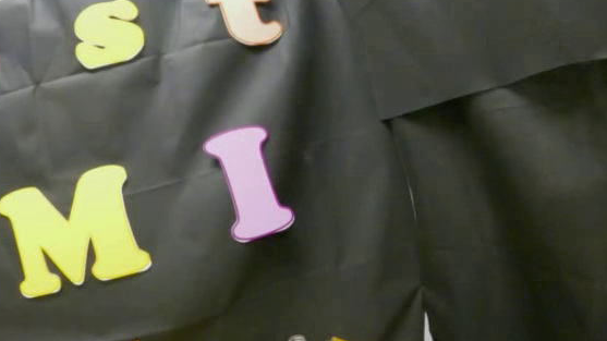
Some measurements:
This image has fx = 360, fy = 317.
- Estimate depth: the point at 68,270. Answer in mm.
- around 679 millimeters
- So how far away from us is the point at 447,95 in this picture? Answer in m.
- around 0.799 meters
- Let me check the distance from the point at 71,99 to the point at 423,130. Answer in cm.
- around 96.7 centimeters
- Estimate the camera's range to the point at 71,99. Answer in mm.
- around 807 millimeters
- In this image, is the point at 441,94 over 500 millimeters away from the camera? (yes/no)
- yes
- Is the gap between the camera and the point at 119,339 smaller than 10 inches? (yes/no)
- no
